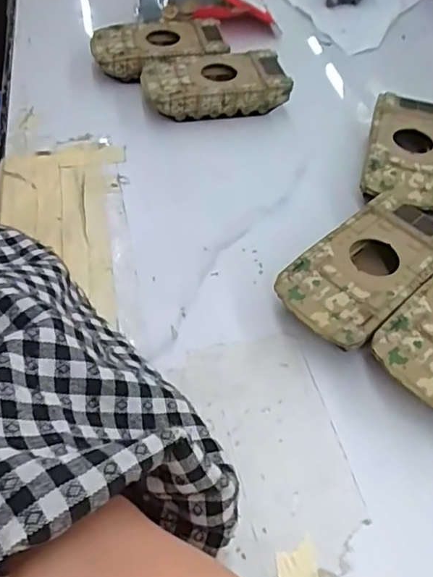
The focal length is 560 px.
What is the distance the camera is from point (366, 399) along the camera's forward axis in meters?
0.256

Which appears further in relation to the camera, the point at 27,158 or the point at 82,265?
the point at 27,158

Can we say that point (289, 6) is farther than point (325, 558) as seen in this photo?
Yes

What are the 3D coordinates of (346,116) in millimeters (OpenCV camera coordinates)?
(95, -126, 407)

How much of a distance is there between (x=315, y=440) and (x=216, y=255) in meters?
0.111

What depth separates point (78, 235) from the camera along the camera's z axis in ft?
0.991

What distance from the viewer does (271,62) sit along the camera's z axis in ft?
1.249

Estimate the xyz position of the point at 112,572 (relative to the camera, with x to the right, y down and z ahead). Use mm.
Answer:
(-23, 61, 124)

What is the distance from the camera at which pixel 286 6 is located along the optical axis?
0.485 metres

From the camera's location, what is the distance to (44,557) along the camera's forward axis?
12.5 cm

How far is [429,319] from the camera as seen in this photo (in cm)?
25.8

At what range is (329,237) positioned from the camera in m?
0.285

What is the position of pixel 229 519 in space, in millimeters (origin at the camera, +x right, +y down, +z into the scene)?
(4, 69, 170)

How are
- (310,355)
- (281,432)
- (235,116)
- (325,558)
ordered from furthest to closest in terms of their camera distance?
(235,116)
(310,355)
(281,432)
(325,558)

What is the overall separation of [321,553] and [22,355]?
5.40 inches

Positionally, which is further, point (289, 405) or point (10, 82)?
point (10, 82)

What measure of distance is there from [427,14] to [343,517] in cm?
45.2

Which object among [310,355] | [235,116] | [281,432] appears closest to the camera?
[281,432]

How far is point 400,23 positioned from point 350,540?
423 mm

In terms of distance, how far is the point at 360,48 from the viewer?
0.449 meters

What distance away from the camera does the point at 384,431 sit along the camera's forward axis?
247 mm

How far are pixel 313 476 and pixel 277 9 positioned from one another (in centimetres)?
39.9
